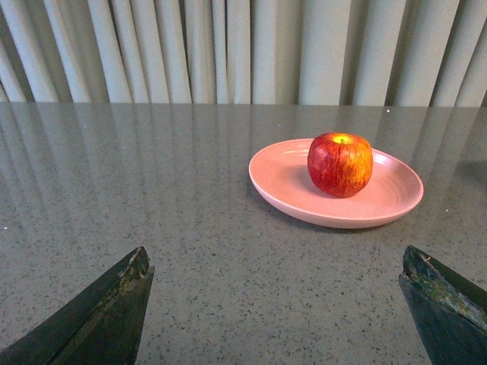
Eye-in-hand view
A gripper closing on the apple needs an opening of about 6.8 cm.
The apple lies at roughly 30.9 cm from the camera.
